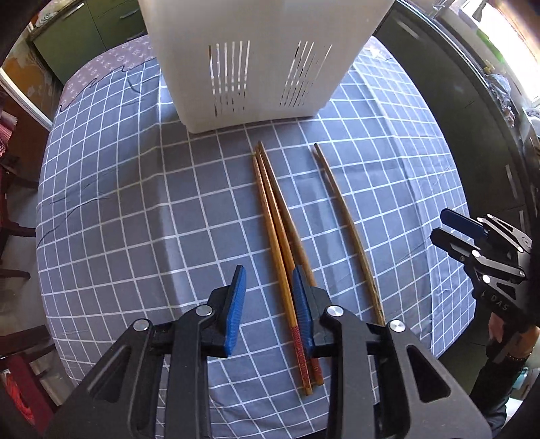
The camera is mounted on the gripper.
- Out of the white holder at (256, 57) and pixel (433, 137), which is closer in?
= white holder at (256, 57)
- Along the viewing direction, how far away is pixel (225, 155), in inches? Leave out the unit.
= 6.7
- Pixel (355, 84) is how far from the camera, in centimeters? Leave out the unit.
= 21.0
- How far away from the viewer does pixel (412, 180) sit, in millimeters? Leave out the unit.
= 197
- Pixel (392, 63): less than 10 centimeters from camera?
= no
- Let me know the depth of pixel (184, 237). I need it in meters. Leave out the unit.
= 0.156
